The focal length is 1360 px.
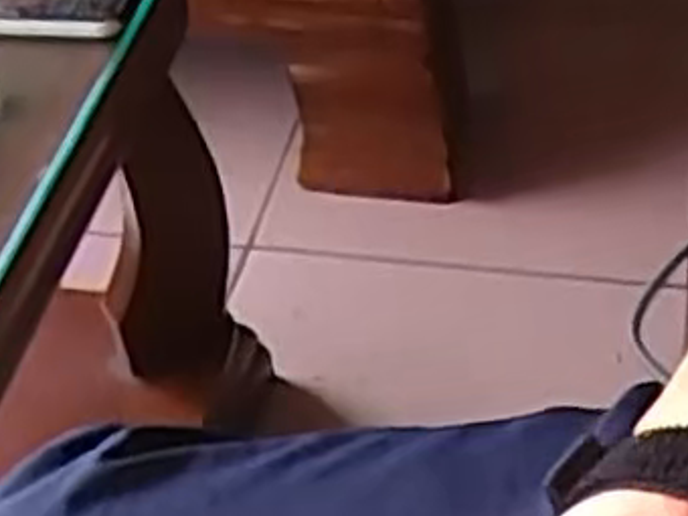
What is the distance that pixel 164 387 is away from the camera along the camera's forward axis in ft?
3.471

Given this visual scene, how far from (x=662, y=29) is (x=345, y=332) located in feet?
2.031

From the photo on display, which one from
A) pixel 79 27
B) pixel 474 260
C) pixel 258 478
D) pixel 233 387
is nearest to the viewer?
pixel 258 478

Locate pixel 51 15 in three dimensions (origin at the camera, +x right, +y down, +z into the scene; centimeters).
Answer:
(-15.9, -13.2, 74.6)

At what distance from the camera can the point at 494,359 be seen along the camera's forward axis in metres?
1.166

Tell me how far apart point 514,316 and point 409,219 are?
15.3cm

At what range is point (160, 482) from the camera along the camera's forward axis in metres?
0.478

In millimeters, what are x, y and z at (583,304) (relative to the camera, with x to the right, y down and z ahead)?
(209, 41, 1181)

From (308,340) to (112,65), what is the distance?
1.619 ft

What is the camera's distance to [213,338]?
41.27 inches

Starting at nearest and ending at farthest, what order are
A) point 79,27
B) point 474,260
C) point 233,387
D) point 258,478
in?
point 258,478, point 79,27, point 233,387, point 474,260

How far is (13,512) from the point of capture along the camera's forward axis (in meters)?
0.481

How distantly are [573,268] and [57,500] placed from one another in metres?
0.801

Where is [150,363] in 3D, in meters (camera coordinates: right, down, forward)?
(-0.146, 0.079, 1.049)

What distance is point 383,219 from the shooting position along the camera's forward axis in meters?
1.277

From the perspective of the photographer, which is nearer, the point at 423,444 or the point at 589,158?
the point at 423,444

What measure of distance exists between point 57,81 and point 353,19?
20.24 inches

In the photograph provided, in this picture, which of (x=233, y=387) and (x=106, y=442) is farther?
(x=233, y=387)

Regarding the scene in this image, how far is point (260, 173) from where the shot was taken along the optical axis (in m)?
1.462

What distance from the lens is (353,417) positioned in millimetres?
1135

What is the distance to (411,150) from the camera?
49.56 inches

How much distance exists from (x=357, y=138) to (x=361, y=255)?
4.34 inches
